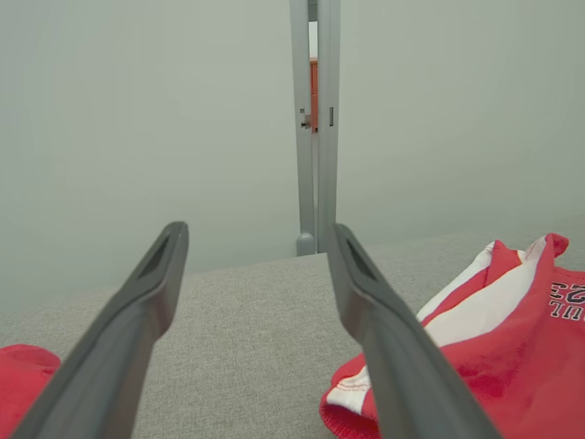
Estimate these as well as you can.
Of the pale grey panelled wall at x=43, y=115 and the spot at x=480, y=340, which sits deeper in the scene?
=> The pale grey panelled wall at x=43, y=115.
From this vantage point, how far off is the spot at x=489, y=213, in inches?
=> 33 inches.
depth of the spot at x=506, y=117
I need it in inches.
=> 29 inches.
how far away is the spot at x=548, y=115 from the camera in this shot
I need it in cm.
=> 77 centimetres.
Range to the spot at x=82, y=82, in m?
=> 0.53 metres.
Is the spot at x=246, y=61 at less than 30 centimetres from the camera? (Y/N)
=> N.
